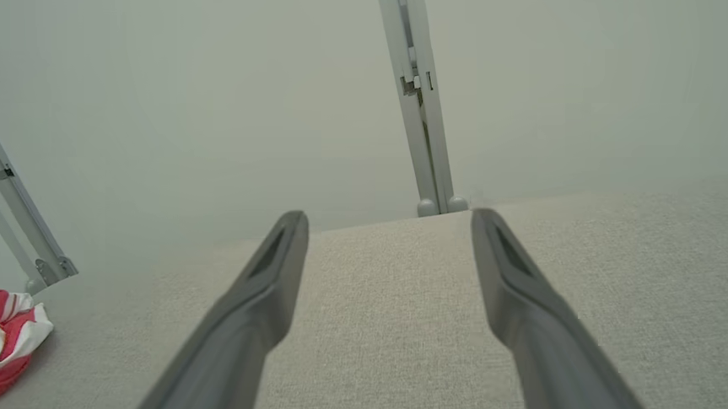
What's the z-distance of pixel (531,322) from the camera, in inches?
3.0 in
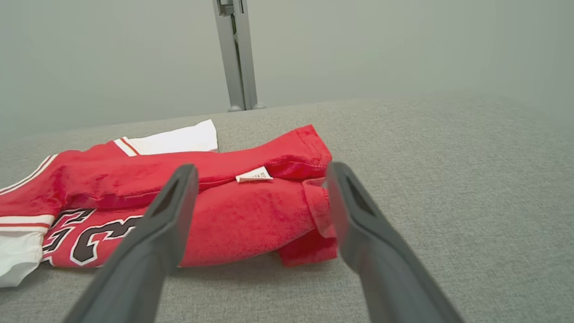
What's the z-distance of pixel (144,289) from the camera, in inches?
2.7 in
